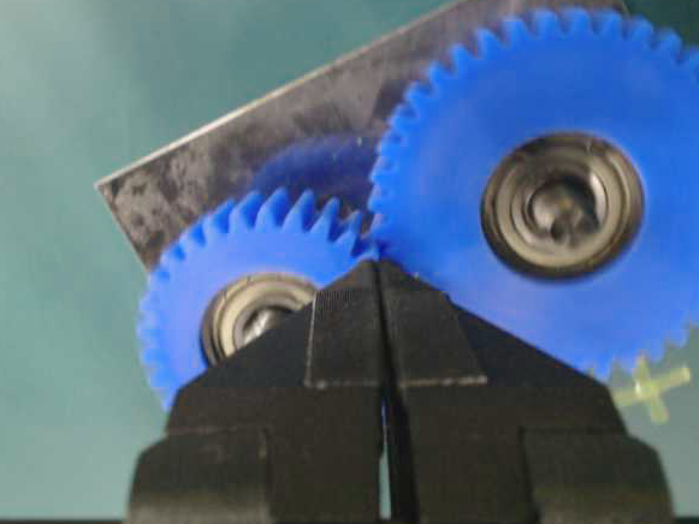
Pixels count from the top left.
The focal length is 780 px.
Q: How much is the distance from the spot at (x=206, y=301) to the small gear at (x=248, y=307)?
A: approx 9 millimetres
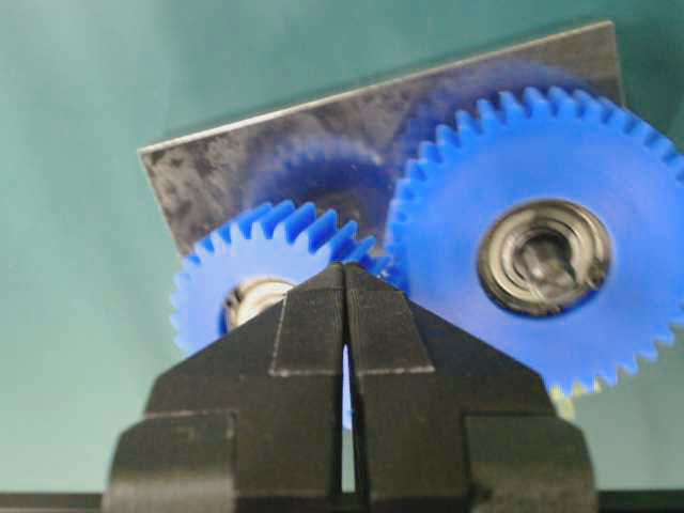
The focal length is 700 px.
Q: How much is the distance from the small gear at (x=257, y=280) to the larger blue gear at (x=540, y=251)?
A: approx 72 millimetres
